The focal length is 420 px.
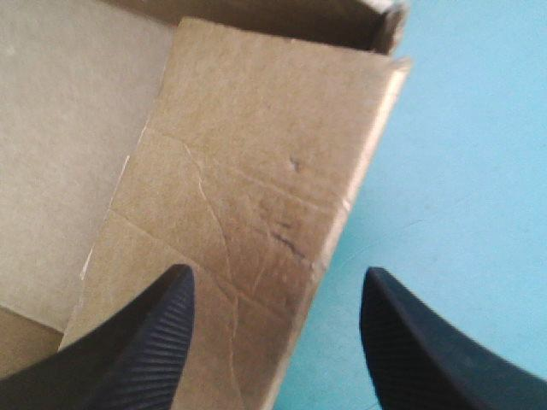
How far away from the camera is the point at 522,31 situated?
8.23 inches

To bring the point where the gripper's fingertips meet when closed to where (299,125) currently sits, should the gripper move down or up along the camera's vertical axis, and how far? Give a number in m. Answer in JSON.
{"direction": "up", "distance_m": 0.051}

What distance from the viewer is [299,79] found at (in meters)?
0.135

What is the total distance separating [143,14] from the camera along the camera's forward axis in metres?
0.216

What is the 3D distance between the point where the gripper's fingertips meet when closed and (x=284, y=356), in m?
0.020

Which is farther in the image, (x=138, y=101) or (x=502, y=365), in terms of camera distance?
(x=138, y=101)

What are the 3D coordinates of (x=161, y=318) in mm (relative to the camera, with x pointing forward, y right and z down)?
(92, -24, 29)

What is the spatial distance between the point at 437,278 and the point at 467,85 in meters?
0.100

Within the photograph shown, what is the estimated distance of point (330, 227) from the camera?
122 mm

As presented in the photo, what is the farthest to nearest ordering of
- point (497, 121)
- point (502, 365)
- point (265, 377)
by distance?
point (497, 121) → point (265, 377) → point (502, 365)

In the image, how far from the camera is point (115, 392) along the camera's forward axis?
0.066 meters

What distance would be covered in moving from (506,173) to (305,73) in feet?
0.453

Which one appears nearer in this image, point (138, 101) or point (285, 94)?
point (285, 94)

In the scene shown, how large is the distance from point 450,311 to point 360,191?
0.078 meters

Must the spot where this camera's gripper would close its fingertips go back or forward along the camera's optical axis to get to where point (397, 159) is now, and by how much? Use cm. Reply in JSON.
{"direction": "forward", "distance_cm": 9.8}

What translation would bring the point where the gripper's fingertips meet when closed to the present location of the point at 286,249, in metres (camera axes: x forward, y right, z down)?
(0.006, 0.003, -0.012)

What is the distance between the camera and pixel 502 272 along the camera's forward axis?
219 millimetres

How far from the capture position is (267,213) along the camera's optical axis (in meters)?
0.134

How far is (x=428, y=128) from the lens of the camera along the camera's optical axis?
0.217 metres

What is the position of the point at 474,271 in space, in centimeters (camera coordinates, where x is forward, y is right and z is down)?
(22.0, 10.5, 4.5)

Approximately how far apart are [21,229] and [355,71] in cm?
20.1

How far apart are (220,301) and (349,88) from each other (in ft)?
0.258

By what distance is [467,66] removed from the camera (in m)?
0.213

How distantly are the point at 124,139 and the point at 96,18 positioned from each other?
64mm

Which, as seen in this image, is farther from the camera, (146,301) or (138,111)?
(138,111)

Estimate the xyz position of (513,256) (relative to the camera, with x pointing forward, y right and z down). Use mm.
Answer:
(218, 123, 37)

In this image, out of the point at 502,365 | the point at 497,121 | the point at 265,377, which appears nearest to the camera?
the point at 502,365
